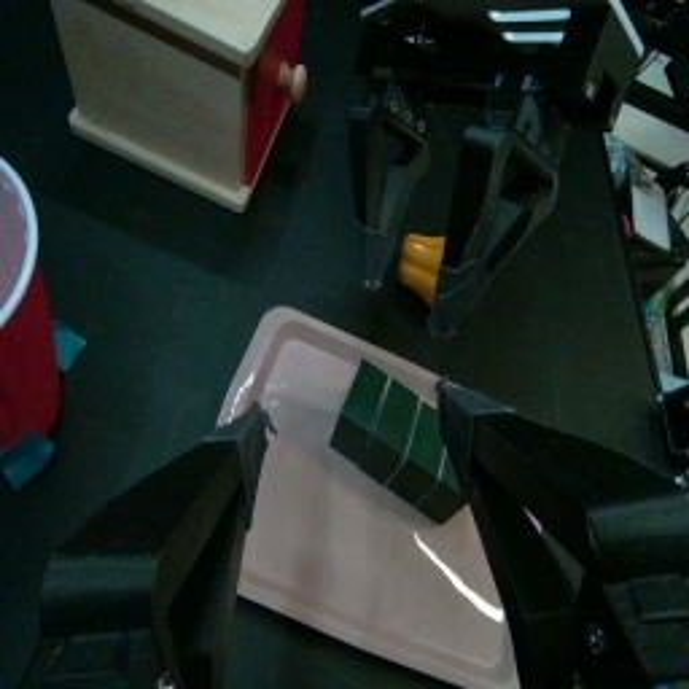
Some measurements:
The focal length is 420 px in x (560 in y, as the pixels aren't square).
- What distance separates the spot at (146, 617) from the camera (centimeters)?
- 6.8 cm
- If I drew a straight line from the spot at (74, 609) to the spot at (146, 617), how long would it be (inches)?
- 0.5 in
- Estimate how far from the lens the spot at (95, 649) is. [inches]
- 2.7 in
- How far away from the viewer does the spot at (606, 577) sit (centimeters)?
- 7.1 cm
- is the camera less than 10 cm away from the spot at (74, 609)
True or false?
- true
